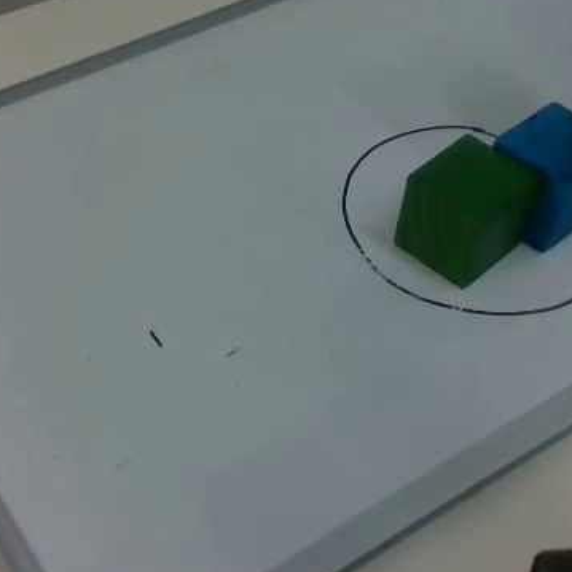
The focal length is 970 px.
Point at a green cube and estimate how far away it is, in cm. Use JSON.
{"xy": [469, 207], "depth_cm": 48.2}
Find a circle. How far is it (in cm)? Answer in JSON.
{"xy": [529, 284], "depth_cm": 51.7}
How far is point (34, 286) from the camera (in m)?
0.52
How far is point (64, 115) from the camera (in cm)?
61.9
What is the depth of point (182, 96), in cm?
63.0
